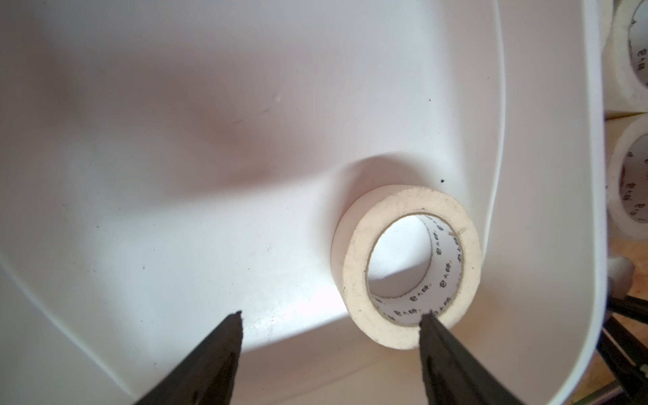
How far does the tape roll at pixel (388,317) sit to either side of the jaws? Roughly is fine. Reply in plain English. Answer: 4 cm to the right to line up with the tape roll at pixel (388,317).
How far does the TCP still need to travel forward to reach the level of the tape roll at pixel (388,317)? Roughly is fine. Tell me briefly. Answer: 5 cm in the pointing direction.
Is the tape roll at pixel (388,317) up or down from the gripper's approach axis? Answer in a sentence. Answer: In gripper coordinates, the vertical direction toward the tape roll at pixel (388,317) is down.
